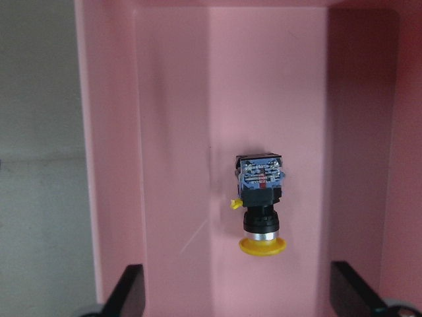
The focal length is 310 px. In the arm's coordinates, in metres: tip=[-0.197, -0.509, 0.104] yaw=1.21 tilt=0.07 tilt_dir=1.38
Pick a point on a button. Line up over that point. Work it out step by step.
Button: pixel (261, 205)
Where the gripper would land: (219, 216)
Gap right in the picture ≈ 0.029 m
Gap up in the picture ≈ 0.016 m
Picture right, in the arm's axes = (cos(yaw), sin(yaw)) = (cos(1.21), sin(1.21)) = (0.353, 0.936)
Picture up, in the arm's axes = (-sin(yaw), cos(yaw)) = (-0.936, 0.353)
Move = gap right × picture right + gap up × picture up = 0.029 × (0.353, 0.936) + 0.016 × (-0.936, 0.353) = (-0.005, 0.033) m
New position = tip + move = (-0.197, -0.509) + (-0.005, 0.033) = (-0.202, -0.476) m
Distance to move = √((-0.005)² + 0.033²) = 0.033 m
Lined up before moving (within 0.02 m)? 0.033 ≥ 0.02, so no
